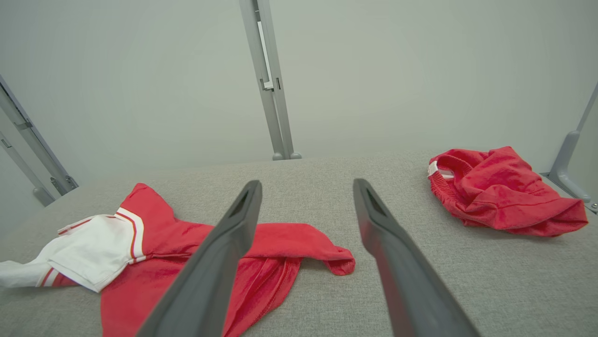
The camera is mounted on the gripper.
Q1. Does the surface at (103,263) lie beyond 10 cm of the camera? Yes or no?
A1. yes

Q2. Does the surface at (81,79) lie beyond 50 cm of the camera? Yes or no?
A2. yes

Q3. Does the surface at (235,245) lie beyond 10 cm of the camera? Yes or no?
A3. no

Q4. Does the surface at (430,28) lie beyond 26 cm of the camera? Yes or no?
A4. yes

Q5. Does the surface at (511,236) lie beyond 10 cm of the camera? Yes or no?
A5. yes

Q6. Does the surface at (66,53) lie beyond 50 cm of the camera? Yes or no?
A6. yes

